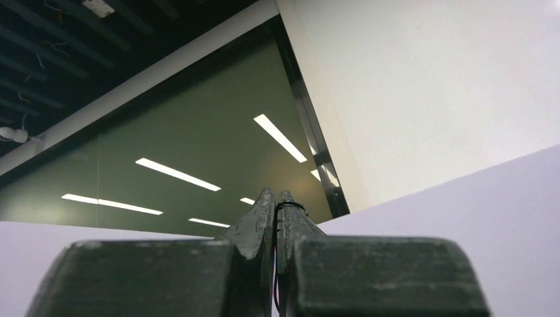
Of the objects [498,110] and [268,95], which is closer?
[498,110]

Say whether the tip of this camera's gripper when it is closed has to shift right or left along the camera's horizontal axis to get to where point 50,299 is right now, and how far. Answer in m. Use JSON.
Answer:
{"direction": "left", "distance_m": 0.022}

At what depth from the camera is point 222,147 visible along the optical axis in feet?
3.873

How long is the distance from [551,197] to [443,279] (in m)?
0.830

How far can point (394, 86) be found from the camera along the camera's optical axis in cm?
91.1

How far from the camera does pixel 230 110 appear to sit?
47.80 inches

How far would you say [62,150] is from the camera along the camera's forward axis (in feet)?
5.264

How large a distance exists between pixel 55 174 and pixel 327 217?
1.553 metres

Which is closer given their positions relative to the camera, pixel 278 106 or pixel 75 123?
pixel 278 106

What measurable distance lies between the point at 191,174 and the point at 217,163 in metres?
0.137

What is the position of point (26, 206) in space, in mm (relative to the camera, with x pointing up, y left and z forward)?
(-261, 1437, 1598)

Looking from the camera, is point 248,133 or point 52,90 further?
point 52,90

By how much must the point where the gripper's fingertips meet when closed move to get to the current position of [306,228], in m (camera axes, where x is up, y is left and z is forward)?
(-0.004, -0.011, -0.058)

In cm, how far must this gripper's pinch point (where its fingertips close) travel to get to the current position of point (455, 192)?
70.5

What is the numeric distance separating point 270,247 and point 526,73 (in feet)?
3.293

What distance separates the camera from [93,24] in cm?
121.1

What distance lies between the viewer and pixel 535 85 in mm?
758

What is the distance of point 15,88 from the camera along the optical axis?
1380 mm

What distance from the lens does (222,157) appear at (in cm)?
116.8

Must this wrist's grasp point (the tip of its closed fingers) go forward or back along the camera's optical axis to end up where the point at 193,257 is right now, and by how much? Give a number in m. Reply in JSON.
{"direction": "back", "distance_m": 0.116}

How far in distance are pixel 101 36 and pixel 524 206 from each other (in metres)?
1.635

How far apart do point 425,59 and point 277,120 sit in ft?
1.776

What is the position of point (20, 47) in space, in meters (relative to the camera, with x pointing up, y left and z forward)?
(0.486, 1.120, 1.223)

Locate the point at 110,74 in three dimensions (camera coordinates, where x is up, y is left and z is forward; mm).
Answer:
(443, 871, 1457)

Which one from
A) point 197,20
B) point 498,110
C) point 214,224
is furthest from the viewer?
point 197,20

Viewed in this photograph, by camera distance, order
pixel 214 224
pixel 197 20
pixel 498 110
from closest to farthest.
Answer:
1. pixel 498 110
2. pixel 214 224
3. pixel 197 20

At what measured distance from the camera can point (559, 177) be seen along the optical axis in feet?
2.059
